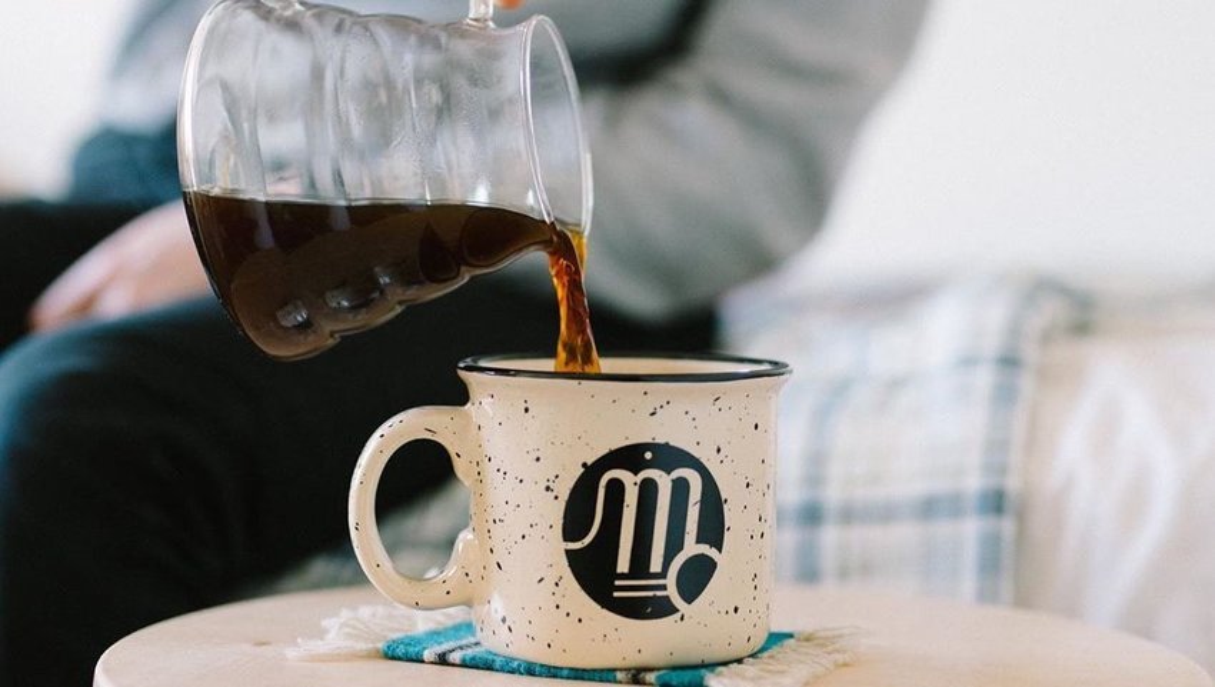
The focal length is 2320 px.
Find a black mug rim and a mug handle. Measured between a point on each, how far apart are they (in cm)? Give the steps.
Black mug rim: pixel (651, 377), depth ≈ 63.7 cm
Mug handle: pixel (365, 509), depth ≈ 66.5 cm
Gap across the image ≈ 9.0 cm
Depth gap = 66.5 - 63.7 = 2.8 cm
Distance = sqrt(gap across the image^2 + depth gap^2) = sqrt(9.0^2 + 2.8^2) = 9.4 cm
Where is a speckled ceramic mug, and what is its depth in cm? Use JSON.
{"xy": [599, 506], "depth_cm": 64.0}
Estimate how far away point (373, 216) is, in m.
0.646
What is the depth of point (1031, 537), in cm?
98.7
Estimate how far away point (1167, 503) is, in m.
0.957
